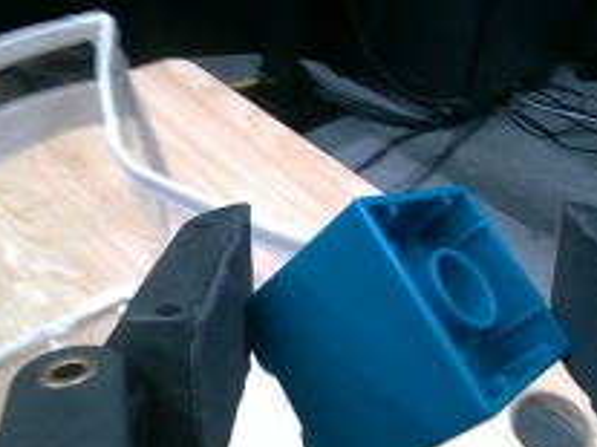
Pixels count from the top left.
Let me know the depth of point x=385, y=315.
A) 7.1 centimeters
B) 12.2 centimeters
A
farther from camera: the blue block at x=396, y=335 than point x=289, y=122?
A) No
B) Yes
A
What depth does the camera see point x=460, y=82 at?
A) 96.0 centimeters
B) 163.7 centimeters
B
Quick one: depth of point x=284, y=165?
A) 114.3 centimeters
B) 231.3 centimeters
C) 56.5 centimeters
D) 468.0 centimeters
C
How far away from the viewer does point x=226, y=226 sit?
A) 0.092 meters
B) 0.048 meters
A
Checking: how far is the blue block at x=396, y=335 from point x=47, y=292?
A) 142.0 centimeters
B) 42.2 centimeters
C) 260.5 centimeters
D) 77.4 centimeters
B
